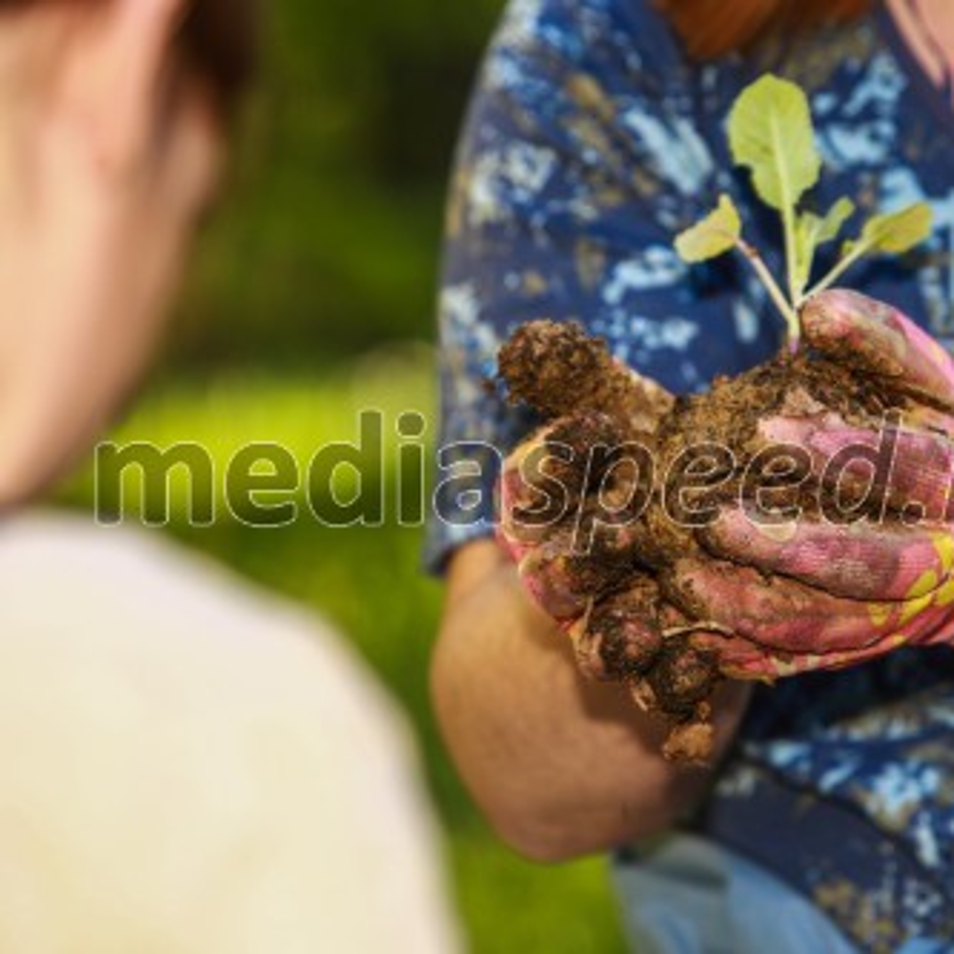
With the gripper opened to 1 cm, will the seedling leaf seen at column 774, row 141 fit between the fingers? No.
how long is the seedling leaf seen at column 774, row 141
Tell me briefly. 3.8 cm, roughly.
